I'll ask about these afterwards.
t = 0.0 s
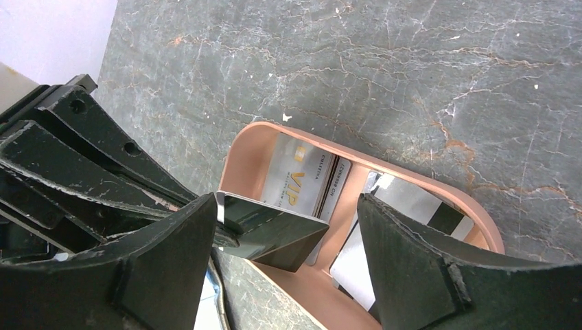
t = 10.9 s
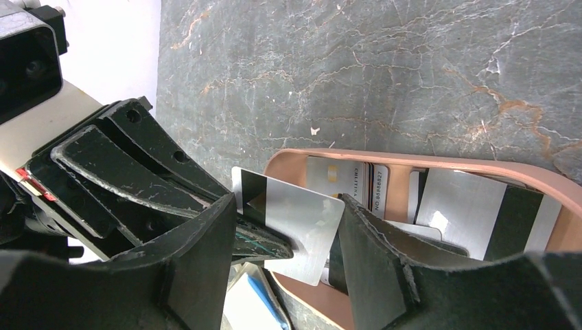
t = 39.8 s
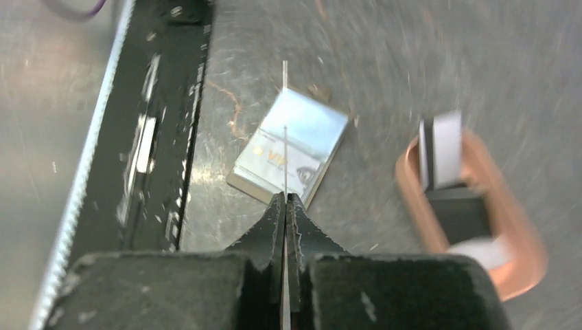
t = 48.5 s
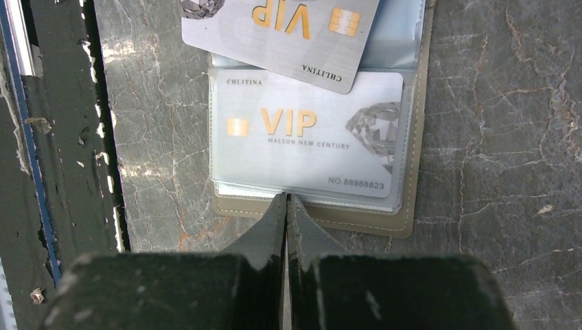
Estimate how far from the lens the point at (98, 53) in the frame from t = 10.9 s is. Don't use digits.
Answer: Sixty centimetres.
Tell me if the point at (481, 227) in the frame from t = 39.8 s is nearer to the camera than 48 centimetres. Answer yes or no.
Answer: Yes.
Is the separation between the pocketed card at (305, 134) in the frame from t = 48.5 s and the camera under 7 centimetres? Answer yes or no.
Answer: No.
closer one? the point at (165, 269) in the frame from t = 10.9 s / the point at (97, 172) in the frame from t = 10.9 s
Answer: The point at (165, 269) in the frame from t = 10.9 s.
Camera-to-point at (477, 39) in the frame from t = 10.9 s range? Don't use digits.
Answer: Fourteen centimetres.
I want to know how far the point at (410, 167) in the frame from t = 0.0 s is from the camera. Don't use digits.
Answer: Nineteen centimetres.
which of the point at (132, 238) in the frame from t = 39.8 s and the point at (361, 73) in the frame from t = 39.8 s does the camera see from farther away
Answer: The point at (361, 73) in the frame from t = 39.8 s.
